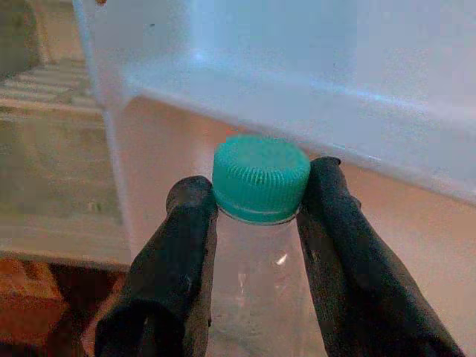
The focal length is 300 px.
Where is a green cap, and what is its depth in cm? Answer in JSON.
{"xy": [260, 172], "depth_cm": 8.4}
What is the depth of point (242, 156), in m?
0.09
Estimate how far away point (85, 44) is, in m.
0.17
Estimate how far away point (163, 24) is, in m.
0.20
